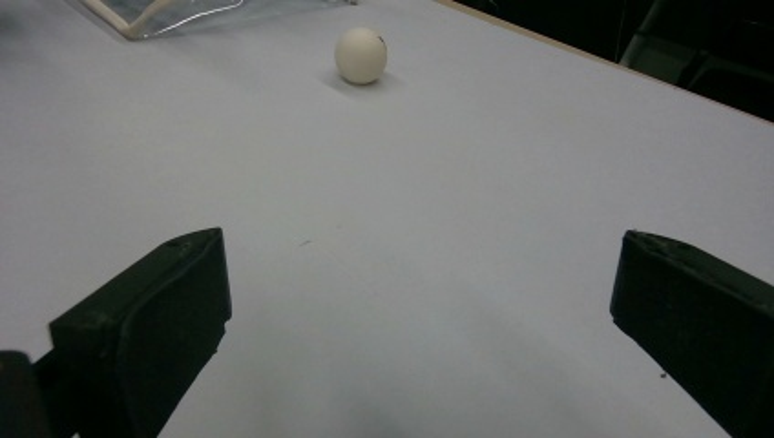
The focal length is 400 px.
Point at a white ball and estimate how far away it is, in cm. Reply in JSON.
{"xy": [362, 48], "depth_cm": 28.6}
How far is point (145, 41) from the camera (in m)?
0.316
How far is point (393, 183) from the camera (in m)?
0.227
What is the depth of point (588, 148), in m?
0.282
